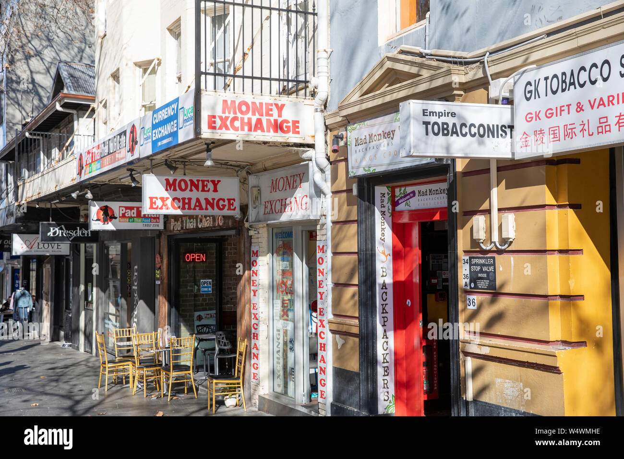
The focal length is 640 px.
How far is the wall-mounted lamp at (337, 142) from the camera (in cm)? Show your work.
Edge pixels: (340, 133), (335, 153)
Physical span ≈ 25.9 cm
Span in the image = sqrt((340 - 335)^2 + (153 - 133)^2) = 21 px
Distance = focal length * physical span / span in the image = 640 * 25.9 / 21 = 789.3 cm
